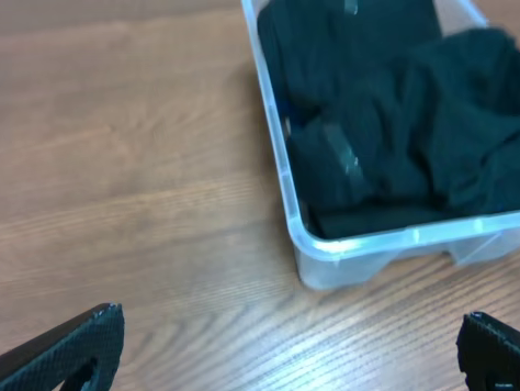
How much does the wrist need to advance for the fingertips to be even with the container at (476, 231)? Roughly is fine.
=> Approx. 15 cm.
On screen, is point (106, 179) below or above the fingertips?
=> Above.
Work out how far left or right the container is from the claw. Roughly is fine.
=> Right 13 cm.
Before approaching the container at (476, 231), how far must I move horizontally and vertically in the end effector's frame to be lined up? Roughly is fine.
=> Right 13 cm, down 6 cm.
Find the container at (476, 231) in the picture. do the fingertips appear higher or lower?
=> Lower.
